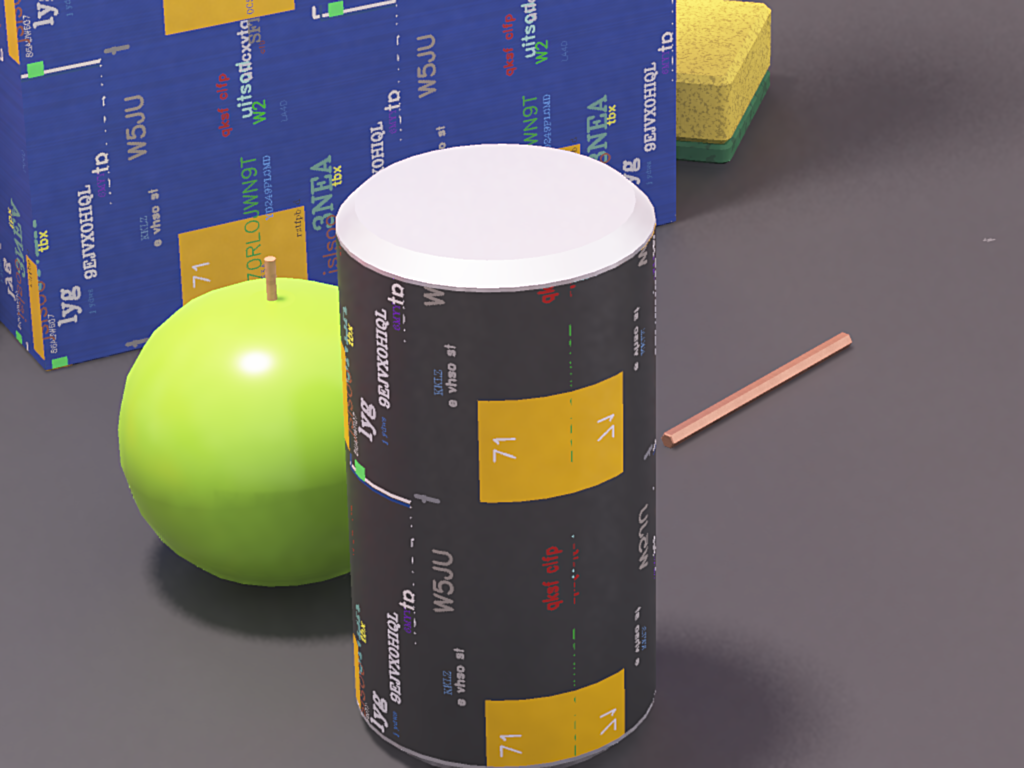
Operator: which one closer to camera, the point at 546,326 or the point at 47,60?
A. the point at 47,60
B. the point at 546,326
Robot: B
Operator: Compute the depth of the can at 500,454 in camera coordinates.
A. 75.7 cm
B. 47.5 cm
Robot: A
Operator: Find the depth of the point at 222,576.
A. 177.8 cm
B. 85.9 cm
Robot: B
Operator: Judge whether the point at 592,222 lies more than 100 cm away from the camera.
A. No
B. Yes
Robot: A
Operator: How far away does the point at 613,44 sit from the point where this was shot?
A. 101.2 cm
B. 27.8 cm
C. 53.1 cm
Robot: A
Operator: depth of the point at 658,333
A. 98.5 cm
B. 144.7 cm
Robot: A
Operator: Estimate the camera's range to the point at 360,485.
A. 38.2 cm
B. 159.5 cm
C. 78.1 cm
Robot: C
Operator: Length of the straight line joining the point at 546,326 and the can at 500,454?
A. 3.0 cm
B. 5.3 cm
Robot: A
